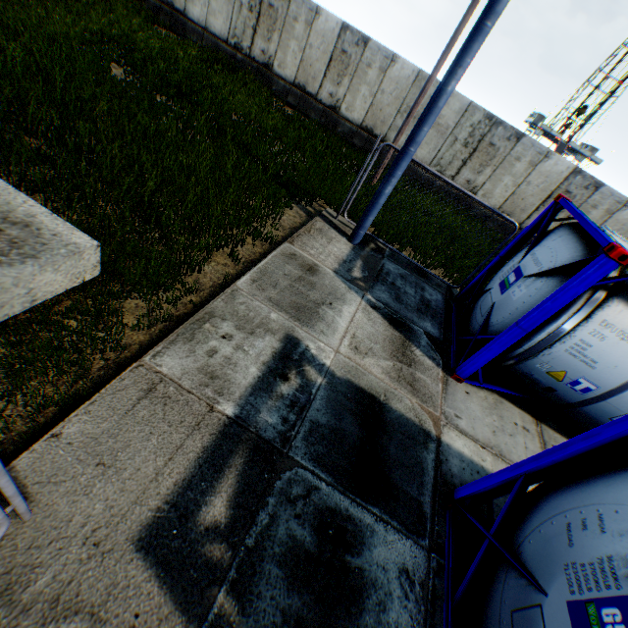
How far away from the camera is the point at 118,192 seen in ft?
17.3

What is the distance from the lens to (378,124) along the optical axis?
1418 cm

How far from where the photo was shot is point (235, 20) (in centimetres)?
1404

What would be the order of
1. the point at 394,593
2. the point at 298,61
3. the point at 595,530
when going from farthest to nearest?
the point at 298,61 → the point at 394,593 → the point at 595,530

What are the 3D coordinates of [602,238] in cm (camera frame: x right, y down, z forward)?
(390, -101, 424)

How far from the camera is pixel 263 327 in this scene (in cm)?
469

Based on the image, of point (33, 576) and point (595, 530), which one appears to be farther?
point (595, 530)

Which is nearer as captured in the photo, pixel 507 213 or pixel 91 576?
pixel 91 576

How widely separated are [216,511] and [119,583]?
807mm

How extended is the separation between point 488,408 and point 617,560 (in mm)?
3616

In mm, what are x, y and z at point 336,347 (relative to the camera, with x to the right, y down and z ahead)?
(355, 544, 5047)

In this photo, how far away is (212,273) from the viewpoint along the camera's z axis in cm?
527

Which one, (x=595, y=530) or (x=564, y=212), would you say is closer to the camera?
(x=595, y=530)

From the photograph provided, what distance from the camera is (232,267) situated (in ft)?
18.3

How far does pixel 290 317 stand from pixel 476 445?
139 inches

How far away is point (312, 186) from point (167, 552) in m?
8.84

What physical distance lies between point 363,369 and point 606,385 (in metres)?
3.76

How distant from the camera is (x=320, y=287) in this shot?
5969 mm

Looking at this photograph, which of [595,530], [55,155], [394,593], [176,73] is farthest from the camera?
[176,73]

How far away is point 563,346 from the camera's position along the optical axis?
479 centimetres

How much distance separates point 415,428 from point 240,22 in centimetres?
1810

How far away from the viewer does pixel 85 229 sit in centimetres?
458

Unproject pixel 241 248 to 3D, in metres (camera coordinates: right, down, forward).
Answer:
(-1.39, -1.26, 6.07)
